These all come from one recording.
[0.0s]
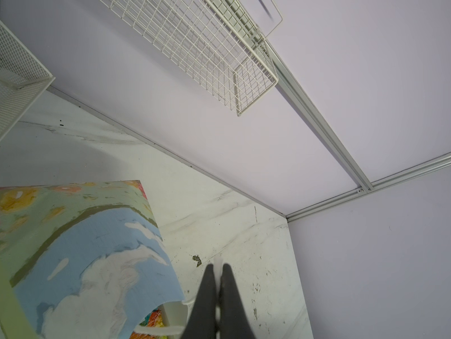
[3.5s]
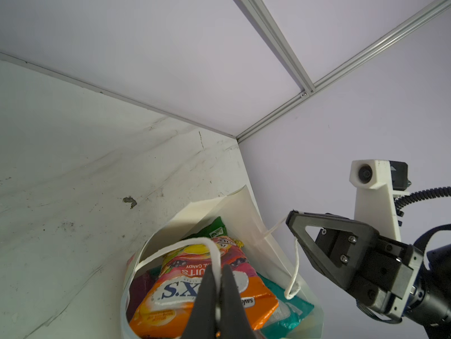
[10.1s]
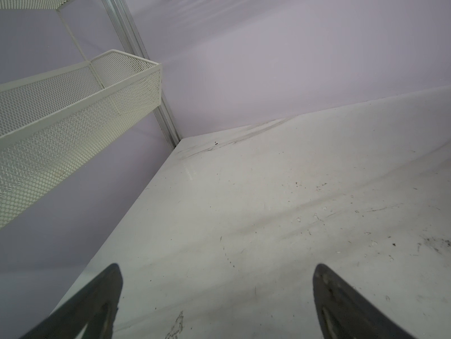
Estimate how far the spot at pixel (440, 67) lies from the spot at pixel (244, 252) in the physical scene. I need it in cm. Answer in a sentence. From the spot at pixel (244, 252) to the spot at pixel (440, 67) it is 48.2 centimeters.
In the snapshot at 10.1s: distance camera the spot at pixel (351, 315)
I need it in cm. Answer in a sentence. Judging by eye, the spot at pixel (351, 315) is 7.1 centimeters from the camera.
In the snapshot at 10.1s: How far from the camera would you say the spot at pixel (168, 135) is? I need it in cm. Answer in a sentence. From where the picture was taken, the spot at pixel (168, 135) is about 56.6 centimeters away.
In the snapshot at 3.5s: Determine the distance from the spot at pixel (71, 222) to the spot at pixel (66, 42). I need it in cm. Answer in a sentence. distance from the spot at pixel (71, 222) to the spot at pixel (66, 42) is roughly 34.4 centimeters
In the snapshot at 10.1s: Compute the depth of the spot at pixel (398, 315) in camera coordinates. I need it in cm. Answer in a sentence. The picture puts the spot at pixel (398, 315) at a depth of 14.3 centimeters.
